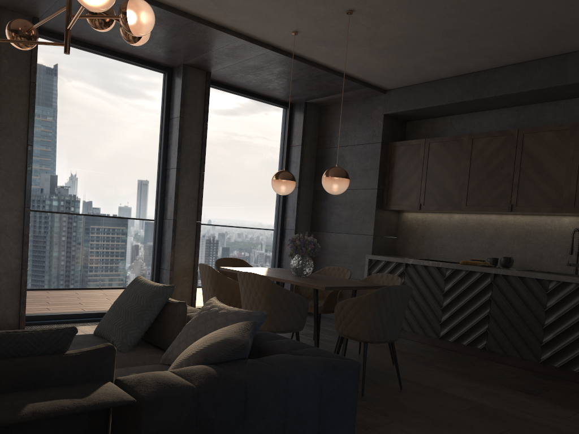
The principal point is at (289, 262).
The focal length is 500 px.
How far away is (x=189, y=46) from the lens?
5.20m

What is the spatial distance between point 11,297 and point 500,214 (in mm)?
5253

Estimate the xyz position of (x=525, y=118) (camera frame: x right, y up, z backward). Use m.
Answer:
(2.59, 1.59, -5.50)

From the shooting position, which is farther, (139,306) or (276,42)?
(276,42)

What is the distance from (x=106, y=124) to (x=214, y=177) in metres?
1.50

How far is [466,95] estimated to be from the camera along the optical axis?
551 cm

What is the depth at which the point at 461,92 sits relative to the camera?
5556 millimetres

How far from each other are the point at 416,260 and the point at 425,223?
0.83 metres

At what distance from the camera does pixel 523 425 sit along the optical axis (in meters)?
3.32

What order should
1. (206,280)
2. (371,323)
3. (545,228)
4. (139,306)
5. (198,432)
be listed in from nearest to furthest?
(198,432)
(139,306)
(371,323)
(206,280)
(545,228)

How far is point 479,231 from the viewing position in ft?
19.3

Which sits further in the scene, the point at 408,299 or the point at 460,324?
the point at 460,324

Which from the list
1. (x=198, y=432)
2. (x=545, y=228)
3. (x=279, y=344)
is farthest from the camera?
(x=545, y=228)

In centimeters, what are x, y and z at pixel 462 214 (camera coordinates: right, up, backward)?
(209, 59, -605)

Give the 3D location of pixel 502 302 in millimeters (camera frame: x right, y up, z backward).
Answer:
(2170, -400, -5076)

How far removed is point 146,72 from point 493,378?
495 centimetres

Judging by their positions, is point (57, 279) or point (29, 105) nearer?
point (29, 105)

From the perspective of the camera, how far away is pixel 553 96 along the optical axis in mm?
5133

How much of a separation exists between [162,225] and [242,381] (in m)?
4.45

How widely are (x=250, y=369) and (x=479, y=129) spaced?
16.4ft

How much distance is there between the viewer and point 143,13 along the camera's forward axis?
104 inches

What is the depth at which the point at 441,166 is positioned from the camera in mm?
5883

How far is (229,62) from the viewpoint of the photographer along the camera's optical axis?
18.4 ft
